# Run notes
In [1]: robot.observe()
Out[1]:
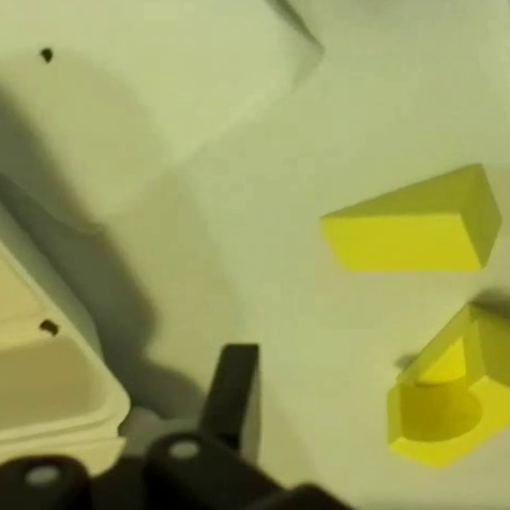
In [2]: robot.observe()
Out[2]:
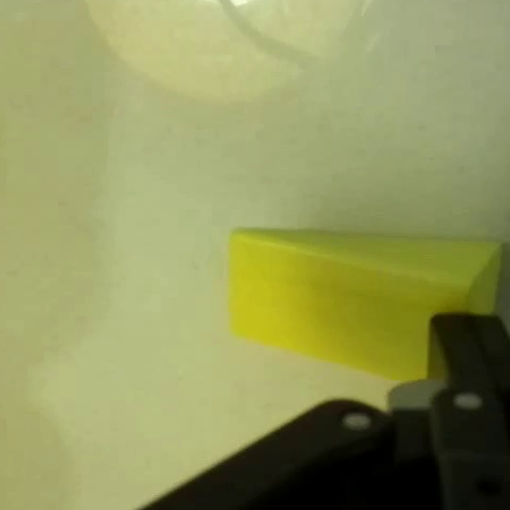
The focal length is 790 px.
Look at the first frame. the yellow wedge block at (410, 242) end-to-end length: 6.5 cm
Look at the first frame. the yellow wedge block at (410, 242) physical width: 3.3 cm
